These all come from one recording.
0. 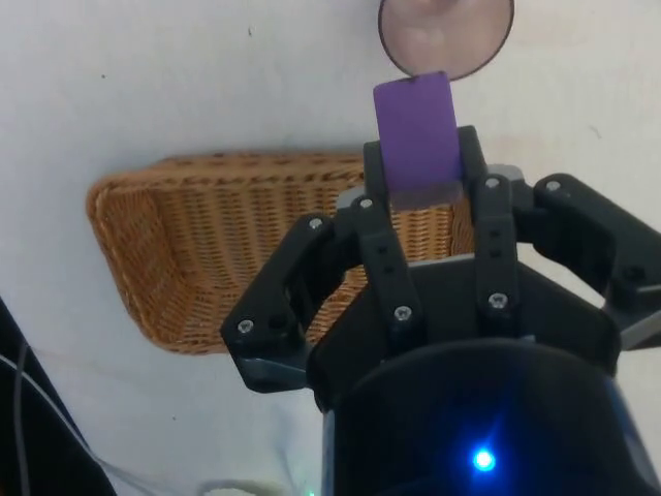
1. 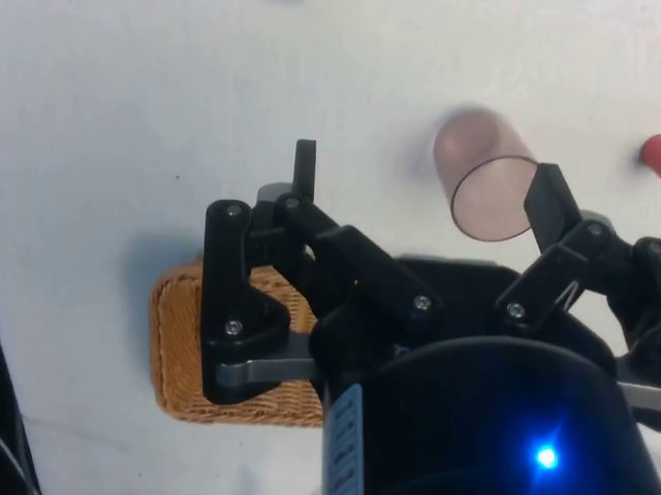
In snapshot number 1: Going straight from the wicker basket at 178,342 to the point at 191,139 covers 18.8 cm.
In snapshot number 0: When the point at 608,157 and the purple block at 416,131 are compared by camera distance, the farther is the point at 608,157.
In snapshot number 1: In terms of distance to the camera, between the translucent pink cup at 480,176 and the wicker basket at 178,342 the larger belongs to the wicker basket.
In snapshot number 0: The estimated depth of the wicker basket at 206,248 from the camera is 53.3 cm.
